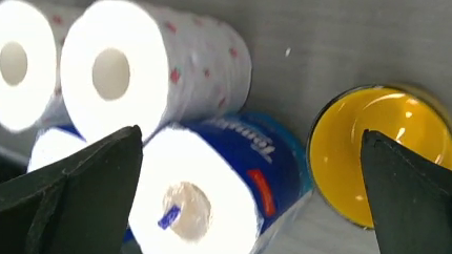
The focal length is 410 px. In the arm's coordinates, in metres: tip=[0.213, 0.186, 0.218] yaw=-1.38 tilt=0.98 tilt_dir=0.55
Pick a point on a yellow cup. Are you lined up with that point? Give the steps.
Yellow cup: at (336, 134)
Spot straight below the gripper: (365, 117)
Error right in the picture ≈ -0.011 m
Error up in the picture ≈ -0.011 m
Picture right, in the arm's axes = (cos(yaw), sin(yaw)) = (cos(-1.38), sin(-1.38)) = (0.190, -0.982)
Picture up, in the arm's axes = (-sin(yaw), cos(yaw)) = (0.982, 0.190)
Move = error right · picture right + error up · picture up = -0.011 · (0.190, -0.982) + (-0.011) · (0.982, 0.190) = (-0.013, 0.009) m
New position = tip + move = (0.213, 0.186) + (-0.013, 0.009) = (0.200, 0.195) m
Length of the move = √((-0.013)² + 0.009²) = 0.016 m
Lined up (within 0.02 m)? 0.016 < 0.02, so yes
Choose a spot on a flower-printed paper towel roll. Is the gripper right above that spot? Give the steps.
Flower-printed paper towel roll: at (21, 35)
Spot straight below the gripper: (365, 117)
Error right in the picture ≈ -0.254 m
Error up in the picture ≈ 0.065 m
Picture right, in the arm's axes = (cos(yaw), sin(yaw)) = (cos(-1.38), sin(-1.38)) = (0.190, -0.982)
Picture up, in the arm's axes = (-sin(yaw), cos(yaw)) = (0.982, 0.190)
Move = error right · picture right + error up · picture up = -0.254 · (0.190, -0.982) + 0.065 · (0.982, 0.190) = (0.016, 0.262) m
New position = tip + move = (0.213, 0.186) + (0.016, 0.262) = (0.229, 0.448) m
Length of the move = √(0.016² + 0.262²) = 0.262 m
Lined up (within 0.02 m)? 0.262 ≥ 0.02, so no
